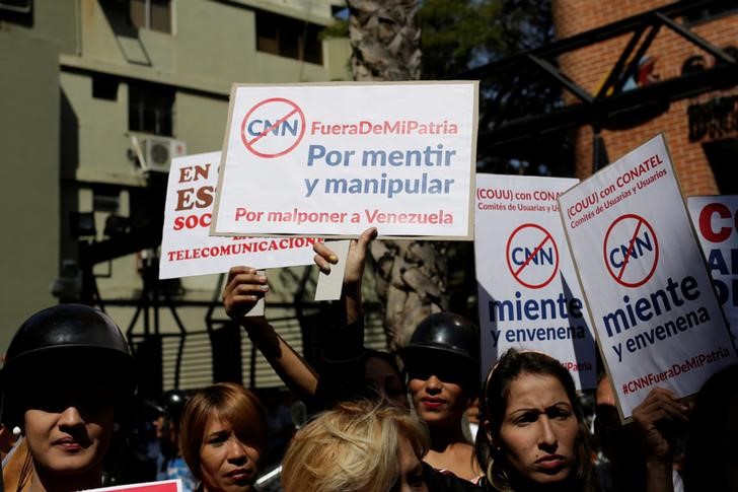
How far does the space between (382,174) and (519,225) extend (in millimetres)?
988

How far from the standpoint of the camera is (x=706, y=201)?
3840mm

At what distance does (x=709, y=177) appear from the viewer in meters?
12.2

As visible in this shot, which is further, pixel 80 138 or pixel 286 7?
pixel 286 7

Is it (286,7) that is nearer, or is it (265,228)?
(265,228)

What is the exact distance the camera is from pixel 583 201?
12.0 ft

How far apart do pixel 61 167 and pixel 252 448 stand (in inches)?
695

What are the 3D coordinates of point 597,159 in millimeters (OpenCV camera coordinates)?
(1534, -578, 6250)

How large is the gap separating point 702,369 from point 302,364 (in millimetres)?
1380

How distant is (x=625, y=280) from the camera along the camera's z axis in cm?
345

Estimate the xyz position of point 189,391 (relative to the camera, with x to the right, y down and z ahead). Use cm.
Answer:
(-195, 157, 1011)

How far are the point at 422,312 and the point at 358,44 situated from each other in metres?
1.89

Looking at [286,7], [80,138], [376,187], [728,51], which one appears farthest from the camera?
[286,7]

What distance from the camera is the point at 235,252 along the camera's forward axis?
4.08 m

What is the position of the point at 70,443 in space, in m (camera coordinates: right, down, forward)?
(-0.79, 0.52, 2.45)

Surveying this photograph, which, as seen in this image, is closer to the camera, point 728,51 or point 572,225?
point 572,225

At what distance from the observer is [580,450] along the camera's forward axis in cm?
294

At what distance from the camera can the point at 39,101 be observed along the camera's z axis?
746 inches

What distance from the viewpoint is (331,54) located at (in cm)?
2545

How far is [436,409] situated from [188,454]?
1.01m

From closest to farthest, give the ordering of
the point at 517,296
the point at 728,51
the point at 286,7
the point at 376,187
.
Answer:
1. the point at 376,187
2. the point at 517,296
3. the point at 728,51
4. the point at 286,7

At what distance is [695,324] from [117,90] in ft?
64.6

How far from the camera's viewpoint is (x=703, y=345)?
3.17 m
